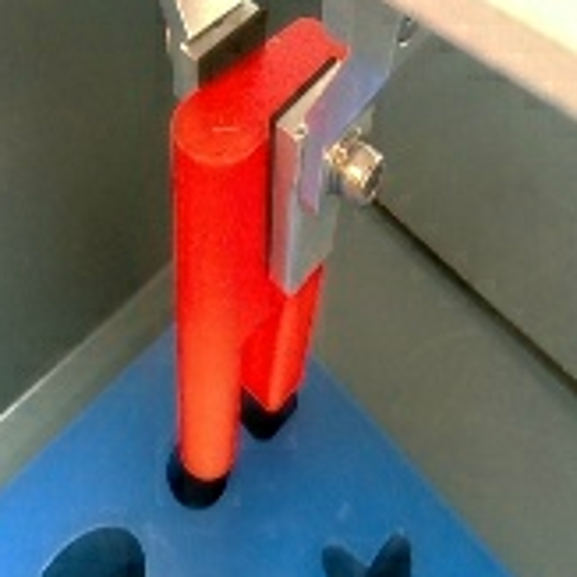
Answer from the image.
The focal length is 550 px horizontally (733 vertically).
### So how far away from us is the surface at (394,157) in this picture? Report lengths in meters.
approx. 0.328 meters

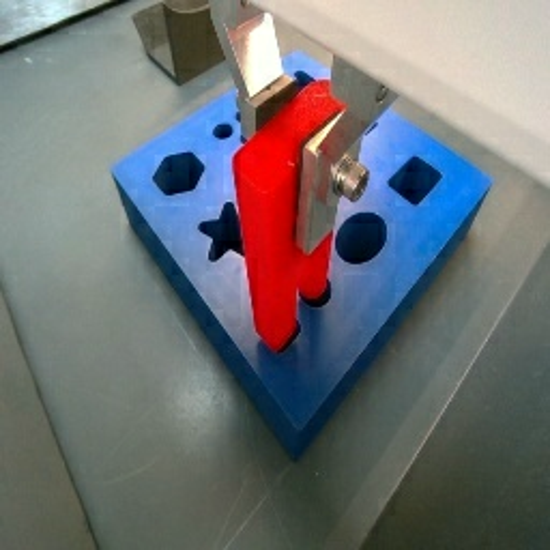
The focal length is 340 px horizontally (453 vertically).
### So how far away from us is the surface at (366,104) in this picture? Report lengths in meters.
approx. 0.099 meters

